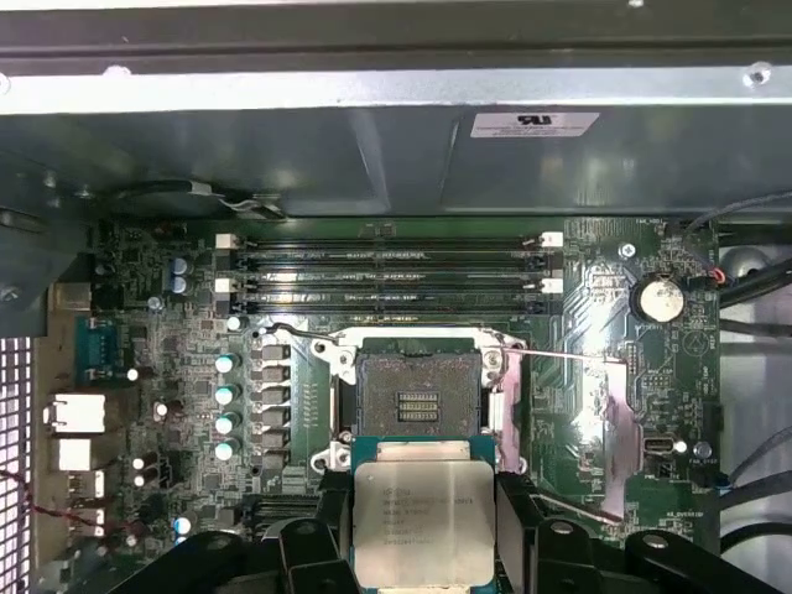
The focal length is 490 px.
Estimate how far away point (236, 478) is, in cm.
23.9
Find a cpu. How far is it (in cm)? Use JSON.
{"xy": [423, 522], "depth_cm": 15.0}
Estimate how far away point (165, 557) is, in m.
0.102
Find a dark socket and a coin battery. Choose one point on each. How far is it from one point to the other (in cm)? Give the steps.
Dark socket: pixel (418, 394), depth ≈ 23.3 cm
Coin battery: pixel (655, 300), depth ≈ 22.7 cm
Difference across the image ≈ 11.8 cm
Depth difference = 23.3 - 22.7 = 0.6 cm
Straight-line distance = √(difference across the image² + depth difference²) = √(11.8² + 0.6²) = 11.8 cm
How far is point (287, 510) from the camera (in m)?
0.236
